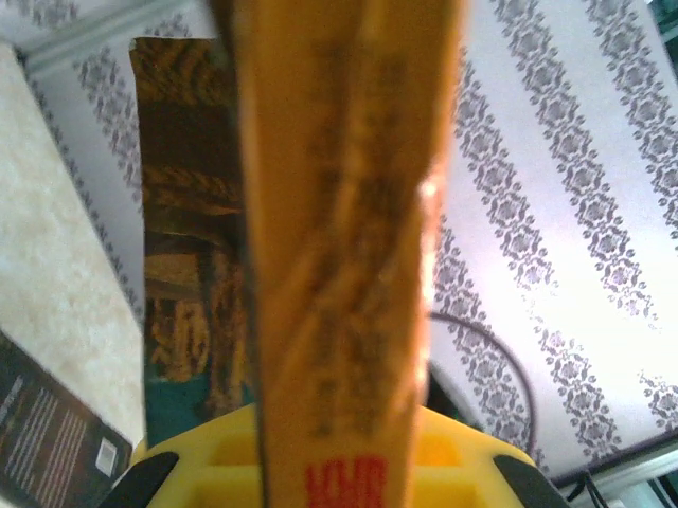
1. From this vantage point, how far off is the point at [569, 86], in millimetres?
Approximately 672 millimetres.
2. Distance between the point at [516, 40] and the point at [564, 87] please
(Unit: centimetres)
Approximately 11 centimetres.
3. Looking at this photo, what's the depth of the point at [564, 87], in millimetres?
Approximately 672 millimetres.
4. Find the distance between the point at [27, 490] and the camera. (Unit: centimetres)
Approximately 33 centimetres.
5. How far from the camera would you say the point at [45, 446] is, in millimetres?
Approximately 369 millimetres.
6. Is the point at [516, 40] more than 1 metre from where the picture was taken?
No.
